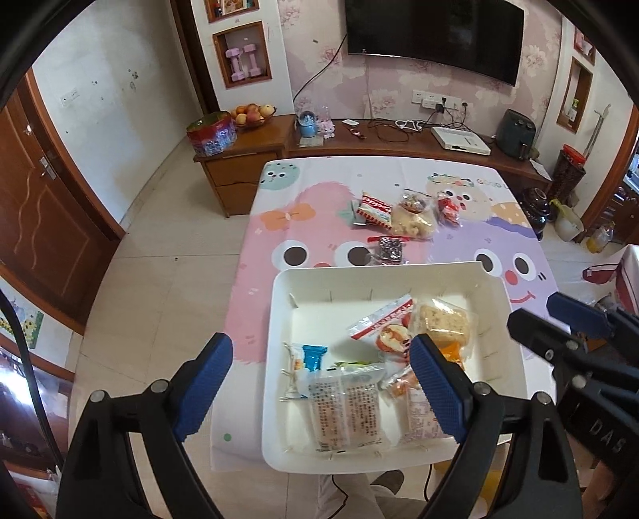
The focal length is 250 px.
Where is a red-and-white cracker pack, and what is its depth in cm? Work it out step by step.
Location: (374, 210)
Edge pixels: (359, 204), (390, 218)
Size in the image = sqrt((390 - 359)^2 + (218 - 204)^2) = 34 px
Physical size ≈ 6.1 cm
Distance = focal length * physical size / size in the image = 250 * 6.1 / 34 = 44.9 cm
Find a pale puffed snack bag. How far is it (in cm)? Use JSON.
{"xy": [413, 224], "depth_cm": 41.6}
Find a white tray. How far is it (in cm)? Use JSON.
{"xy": [399, 276], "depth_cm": 31.9}
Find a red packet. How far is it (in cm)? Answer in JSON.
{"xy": [449, 210], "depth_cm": 42.1}
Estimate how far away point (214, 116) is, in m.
1.02
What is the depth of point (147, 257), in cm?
136.7
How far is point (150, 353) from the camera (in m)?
1.01
